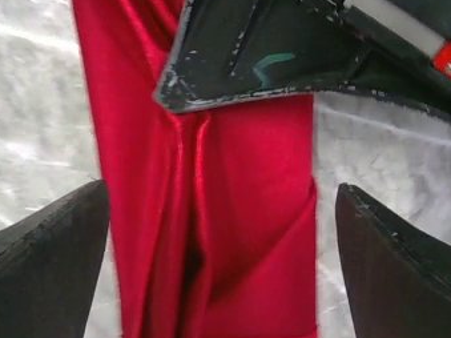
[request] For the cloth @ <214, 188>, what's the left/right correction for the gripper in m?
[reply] left by 0.005
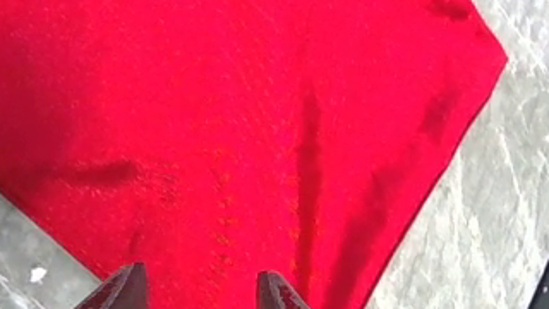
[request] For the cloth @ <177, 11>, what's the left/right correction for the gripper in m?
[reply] left by 0.015
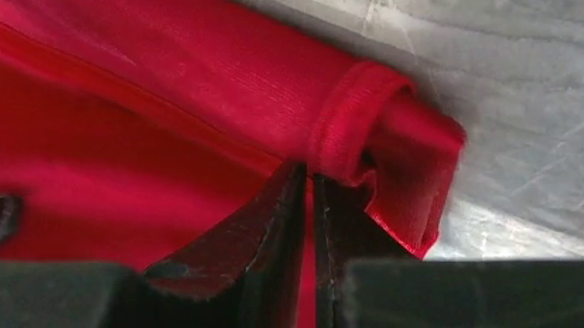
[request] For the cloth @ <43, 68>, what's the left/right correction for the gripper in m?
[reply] left by 0.076
